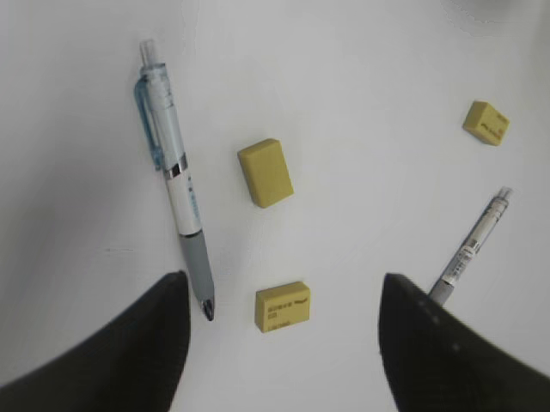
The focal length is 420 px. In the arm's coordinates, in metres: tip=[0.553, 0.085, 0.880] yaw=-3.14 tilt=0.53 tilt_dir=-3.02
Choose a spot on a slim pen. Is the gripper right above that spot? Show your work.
Slim pen: pixel (176, 189)
Spot straight below the gripper: (174, 199)
Offset right in the picture ~ 0.001 m
Offset up in the picture ~ 0.005 m
Picture right, in the arm's axes = (cos(yaw), sin(yaw)) = (cos(-3.14), sin(-3.14)) = (-1.000, -0.002)
Picture up, in the arm's axes = (-sin(yaw), cos(yaw)) = (0.002, -1.000)
Move = offset right * picture right + offset up * picture up = 0.001 * (-1.000, -0.002) + 0.005 * (0.002, -1.000) = (-0.001, -0.005) m
New position = tip + move = (0.553, 0.085) + (-0.001, -0.005) = (0.552, 0.080) m
Length of the move = sqrt((-0.001)**2 + (-0.005)**2) = 0.005 m
Lined up (within 0.02 m)? 0.005 < 0.02, so yes
